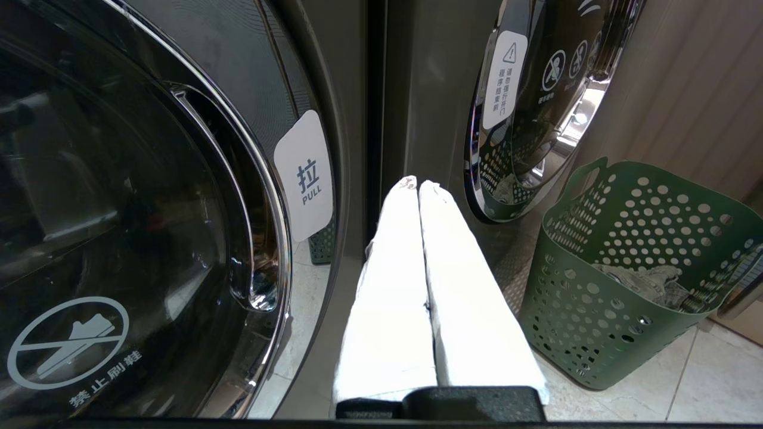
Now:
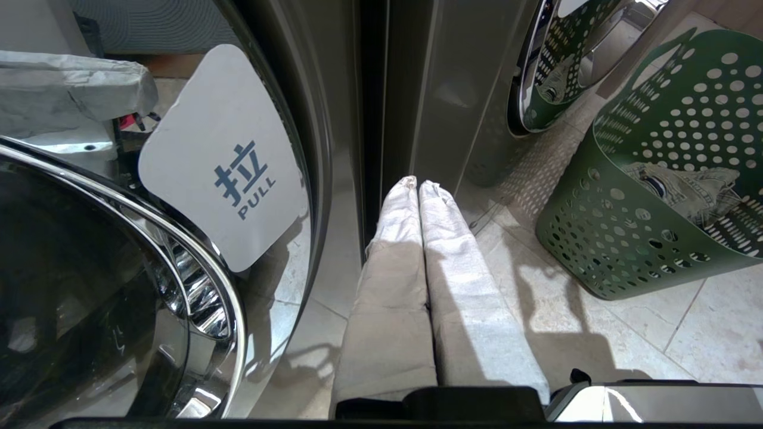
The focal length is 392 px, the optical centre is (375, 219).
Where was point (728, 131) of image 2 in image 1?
[661, 236]
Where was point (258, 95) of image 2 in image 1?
[320, 137]
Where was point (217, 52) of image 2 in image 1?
[308, 112]
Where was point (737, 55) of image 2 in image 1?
[648, 179]
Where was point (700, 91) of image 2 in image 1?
[631, 206]
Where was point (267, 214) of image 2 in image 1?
[315, 209]
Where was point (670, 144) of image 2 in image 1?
[622, 251]
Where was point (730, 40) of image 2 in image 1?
[638, 168]
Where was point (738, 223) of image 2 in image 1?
[685, 306]
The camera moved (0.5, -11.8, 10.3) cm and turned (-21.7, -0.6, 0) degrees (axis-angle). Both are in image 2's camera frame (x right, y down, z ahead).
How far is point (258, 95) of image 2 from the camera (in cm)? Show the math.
Match in image 1: (320, 137)
Lens distortion: small
With the camera's turn undone = (320, 137) rotated by (21.7, 0.6, 0) degrees = (315, -40)
Parallax in y = -40 - 95 = -135 px
Pixels from centre = -40 - 219 = -259 px
Depth = (focal length * move down - pixels from centre * move ahead) / parallax = (392 * (-11.8) - (-259) * 10.3) / (-135) = (-4625.6 - (-2667.7)) / (-135) = -1957.9 / (-135) = 14.5 cm
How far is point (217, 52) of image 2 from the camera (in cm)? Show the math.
Match in image 1: (308, 112)
Lens distortion: small
With the camera's turn undone = (308, 112) rotated by (21.7, 0.6, 0) degrees = (299, -76)
Parallax in y = -76 - 52 = -128 px
Pixels from centre = -76 - 219 = -295 px
Depth = (focal length * move down - pixels from centre * move ahead) / parallax = (392 * (-11.8) - (-295) * 10.3) / (-128) = (-4625.6 - (-3038.5)) / (-128) = -1587.1 / (-128) = 12.4 cm
